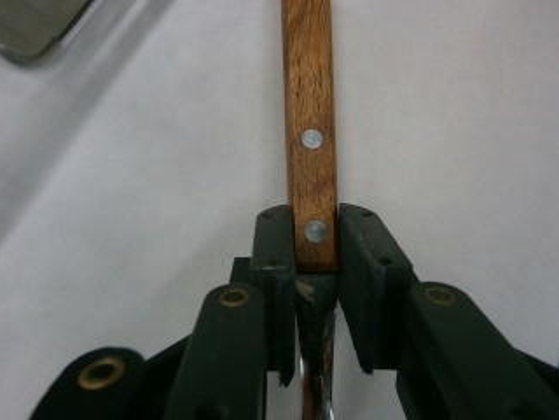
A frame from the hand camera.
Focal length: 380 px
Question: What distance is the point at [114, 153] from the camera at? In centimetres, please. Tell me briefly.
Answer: Somewhere near 12.2 cm.

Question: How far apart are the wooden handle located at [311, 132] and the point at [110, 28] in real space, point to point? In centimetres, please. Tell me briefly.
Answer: The distance is about 8.9 cm.

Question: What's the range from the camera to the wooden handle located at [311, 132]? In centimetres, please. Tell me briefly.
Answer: 9.5 cm or so.

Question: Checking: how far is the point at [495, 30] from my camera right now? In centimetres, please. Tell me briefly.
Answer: It's roughly 13.3 cm from the lens.

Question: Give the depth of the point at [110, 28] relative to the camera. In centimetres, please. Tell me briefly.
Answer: Maybe 13.3 cm.

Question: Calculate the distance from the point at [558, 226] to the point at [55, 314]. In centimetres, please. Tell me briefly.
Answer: Around 15.3 cm, point to point.

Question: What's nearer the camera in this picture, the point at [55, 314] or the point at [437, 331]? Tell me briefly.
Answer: Closer: the point at [437, 331]

